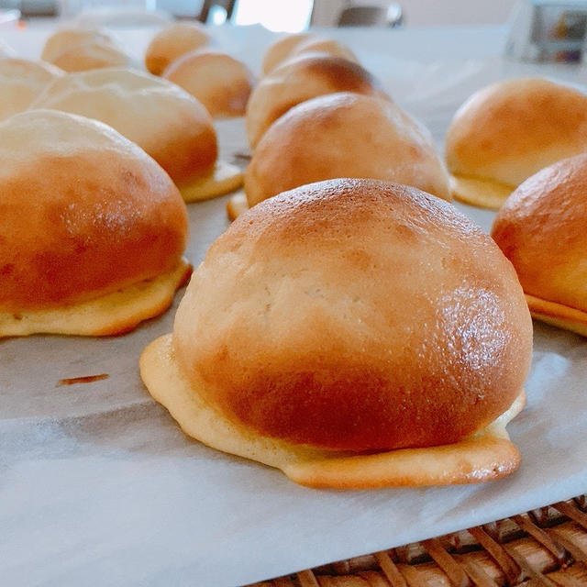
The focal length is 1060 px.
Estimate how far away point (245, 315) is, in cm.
24.2
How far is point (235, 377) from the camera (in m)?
0.241
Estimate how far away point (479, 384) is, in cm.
23.7
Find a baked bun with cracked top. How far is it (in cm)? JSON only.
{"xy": [352, 341], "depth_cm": 23.4}
